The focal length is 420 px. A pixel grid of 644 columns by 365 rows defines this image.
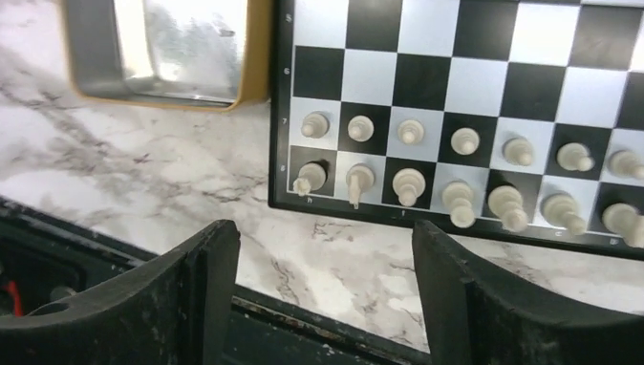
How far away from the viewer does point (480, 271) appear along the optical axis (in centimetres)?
9.2

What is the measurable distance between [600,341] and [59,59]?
14.59 inches

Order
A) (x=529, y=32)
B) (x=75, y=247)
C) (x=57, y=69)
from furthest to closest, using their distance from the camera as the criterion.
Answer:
(x=75, y=247)
(x=57, y=69)
(x=529, y=32)

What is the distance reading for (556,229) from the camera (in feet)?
0.81

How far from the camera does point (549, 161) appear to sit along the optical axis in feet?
0.78

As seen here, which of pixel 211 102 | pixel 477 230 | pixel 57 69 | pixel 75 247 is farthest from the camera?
pixel 75 247

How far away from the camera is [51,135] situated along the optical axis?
33.6cm

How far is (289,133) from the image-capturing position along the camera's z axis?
27.1cm

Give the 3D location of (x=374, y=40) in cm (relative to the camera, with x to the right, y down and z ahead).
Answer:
(3.1, -8.4, 24.2)

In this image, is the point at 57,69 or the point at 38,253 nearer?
the point at 57,69

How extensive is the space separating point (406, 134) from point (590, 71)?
10.6 cm

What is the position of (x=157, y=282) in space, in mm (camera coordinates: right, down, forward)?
(-35, 21, 90)

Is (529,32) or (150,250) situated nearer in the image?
(529,32)

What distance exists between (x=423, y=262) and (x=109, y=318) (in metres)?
0.09

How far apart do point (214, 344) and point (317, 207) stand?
0.537 ft

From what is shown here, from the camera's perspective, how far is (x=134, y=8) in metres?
0.29

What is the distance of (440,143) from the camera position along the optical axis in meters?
0.25

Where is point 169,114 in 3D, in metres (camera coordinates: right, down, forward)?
(-0.111, -0.050, 0.306)

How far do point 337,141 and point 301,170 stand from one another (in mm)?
30

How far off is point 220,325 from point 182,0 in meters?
0.23

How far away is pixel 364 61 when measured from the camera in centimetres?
24.7

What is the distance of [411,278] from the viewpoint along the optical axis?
0.974 feet

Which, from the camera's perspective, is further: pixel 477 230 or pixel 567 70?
pixel 477 230
